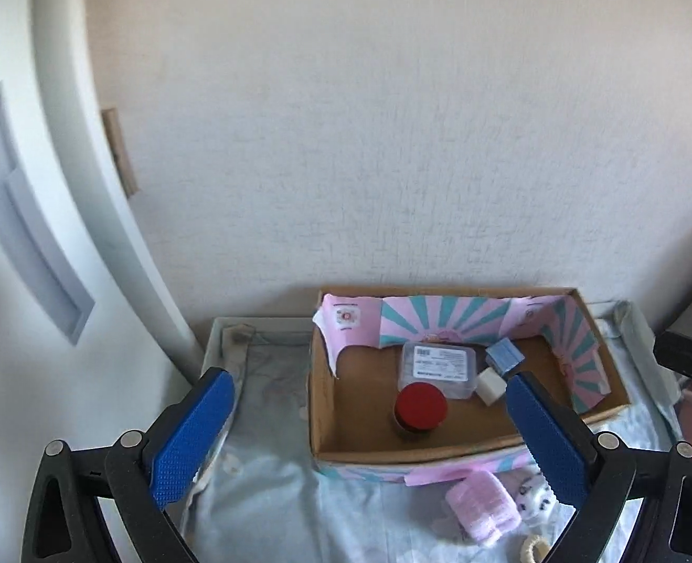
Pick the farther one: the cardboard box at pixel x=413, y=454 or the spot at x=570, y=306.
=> the spot at x=570, y=306
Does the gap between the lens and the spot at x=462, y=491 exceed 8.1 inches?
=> yes
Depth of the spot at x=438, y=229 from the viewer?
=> 11.8 inches
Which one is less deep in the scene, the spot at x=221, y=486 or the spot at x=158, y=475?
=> the spot at x=158, y=475
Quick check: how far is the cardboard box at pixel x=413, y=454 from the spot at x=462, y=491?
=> 4.2 inches
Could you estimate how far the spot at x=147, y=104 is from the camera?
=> 6.6 inches
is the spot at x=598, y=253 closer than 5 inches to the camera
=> no
